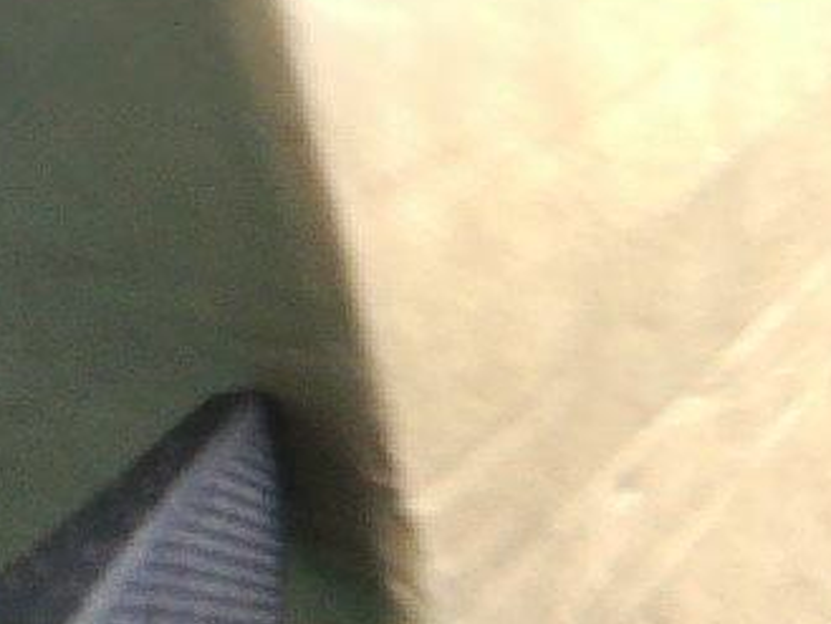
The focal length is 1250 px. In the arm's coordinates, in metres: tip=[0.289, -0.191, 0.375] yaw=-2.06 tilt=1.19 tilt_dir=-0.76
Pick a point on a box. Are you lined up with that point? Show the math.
Box: pixel (372, 26)
Where the gripper would land if it went straight down: (511, 524)
Offset right in the image ≈ -0.035 m
Offset up in the image ≈ 0.022 m
Image right, in the arm's axes = (cos(yaw), sin(yaw)) = (cos(-2.06), sin(-2.06)) = (-0.470, -0.883)
Image up, in the arm's axes = (-sin(yaw), cos(yaw)) = (0.883, -0.470)
Move = offset right × image right + offset up × image up = -0.035 × (-0.470, -0.883) + 0.022 × (0.883, -0.470) = (0.036, 0.021) m
Target = tip + move = (0.289, -0.191) + (0.036, 0.021) = (0.325, -0.170) m
Distance to move = √(0.036² + 0.021²) = 0.042 m
Lined up (within 0.02 m)? 0.042 ≥ 0.02, so no
